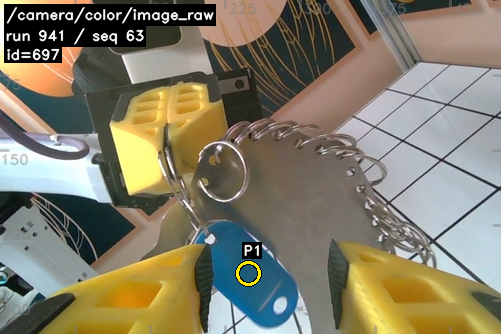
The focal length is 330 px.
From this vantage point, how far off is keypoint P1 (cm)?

It's 13.1 centimetres away.

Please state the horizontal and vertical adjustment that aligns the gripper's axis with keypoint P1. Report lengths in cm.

About 0.8 centimetres to the left and 3.4 centimetres down.

